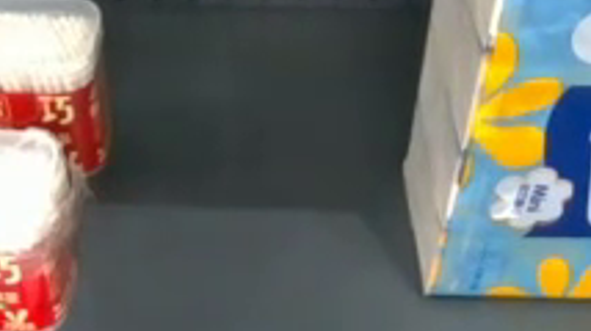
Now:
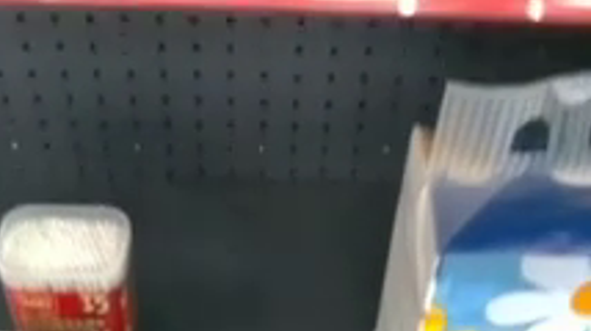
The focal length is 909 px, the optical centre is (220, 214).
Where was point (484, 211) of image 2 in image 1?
out of view
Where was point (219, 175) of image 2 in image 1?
out of view
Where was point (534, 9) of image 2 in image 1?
out of view
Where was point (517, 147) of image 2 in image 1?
out of view
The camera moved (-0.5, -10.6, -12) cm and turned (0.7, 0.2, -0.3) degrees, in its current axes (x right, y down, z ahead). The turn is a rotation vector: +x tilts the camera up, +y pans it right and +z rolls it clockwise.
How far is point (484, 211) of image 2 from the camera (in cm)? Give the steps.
In image 1: out of view, so can't triangulate
Depth ≈ 43.5 cm
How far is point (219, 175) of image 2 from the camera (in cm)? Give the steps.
In image 1: out of view, so can't triangulate
Depth ≈ 73.4 cm
